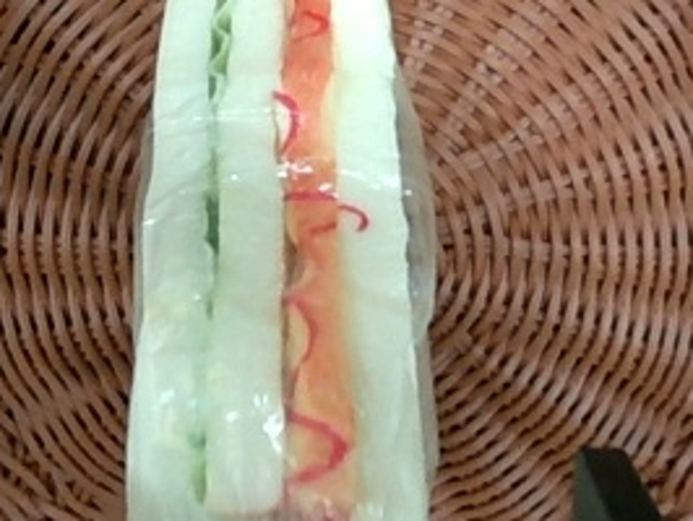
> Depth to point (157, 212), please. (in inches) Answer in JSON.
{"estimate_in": 7.6}
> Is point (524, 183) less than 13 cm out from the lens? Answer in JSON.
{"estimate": false}
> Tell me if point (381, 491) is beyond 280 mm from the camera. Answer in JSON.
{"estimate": false}
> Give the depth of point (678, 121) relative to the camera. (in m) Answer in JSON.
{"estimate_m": 0.260}
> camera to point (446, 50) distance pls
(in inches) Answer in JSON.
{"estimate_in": 10.0}
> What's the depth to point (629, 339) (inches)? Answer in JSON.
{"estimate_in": 10.8}
